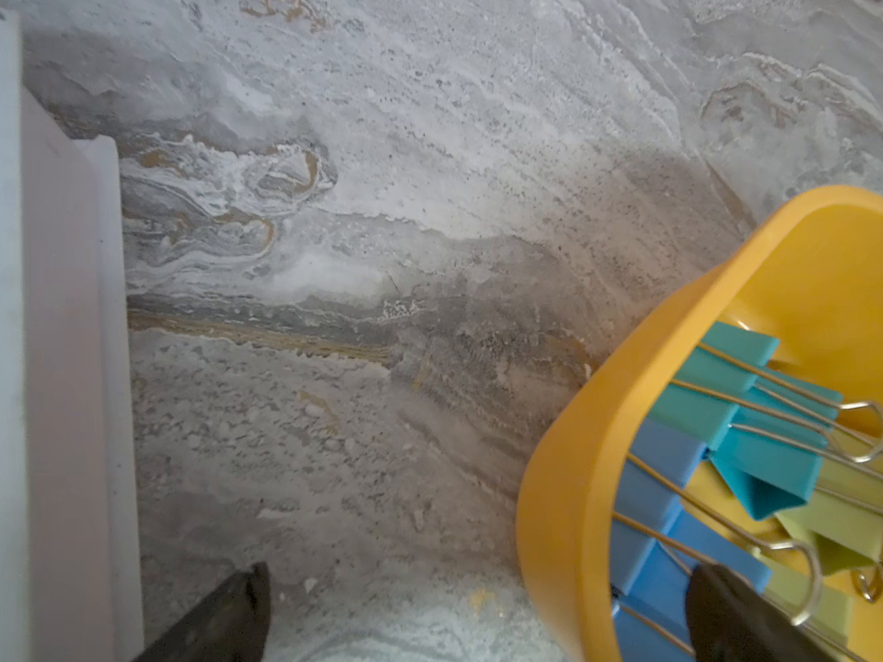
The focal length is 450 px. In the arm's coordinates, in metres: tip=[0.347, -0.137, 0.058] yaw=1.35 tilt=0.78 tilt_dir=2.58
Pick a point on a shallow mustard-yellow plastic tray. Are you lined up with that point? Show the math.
Shallow mustard-yellow plastic tray: at (840, 279)
Where the gripper would land if lowered vertically: (436, 540)
Gap right in the picture ≈ 0.117 m
Gap up in the picture ≈ 0.072 m
Picture right, in the arm's axes = (cos(yaw), sin(yaw)) = (cos(1.35), sin(1.35)) = (0.219, 0.976)
Picture up, in the arm's axes = (-sin(yaw), cos(yaw)) = (-0.976, 0.219)
Move = gap right × picture right + gap up × picture up = 0.117 × (0.219, 0.976) + 0.072 × (-0.976, 0.219) = (-0.045, 0.130) m
New position = tip + move = (0.347, -0.137) + (-0.045, 0.130) = (0.302, -0.007) m
Distance to move = √((-0.045)² + 0.130²) = 0.138 m
Lined up (within 0.02 m)? 0.138 ≥ 0.02, so no
